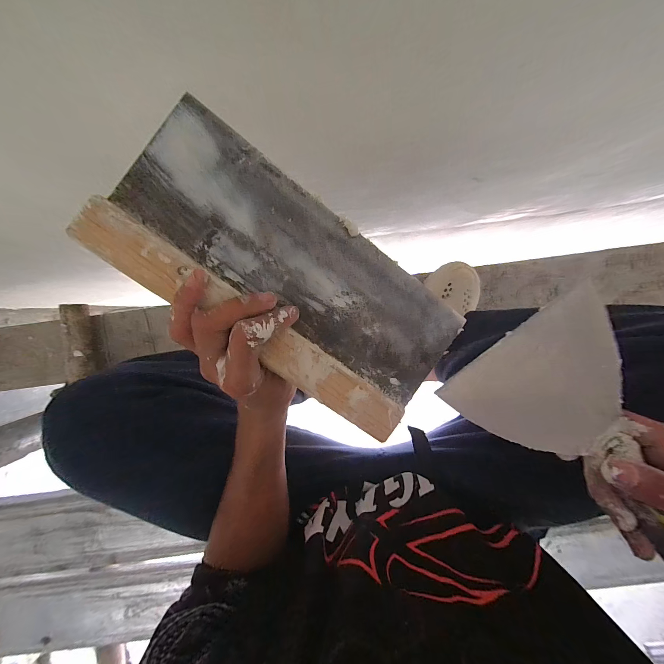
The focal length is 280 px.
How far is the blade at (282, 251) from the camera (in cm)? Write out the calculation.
Edges: (131, 165), (415, 394)
Real size ≈ 25.3 cm
Size in pixels = √((415 − 131)² + (394 − 165)²) = 365 px
Distance from the camera = focal length × real size / size in pixels = 280 × 25.3 / 365 = 19.4 cm
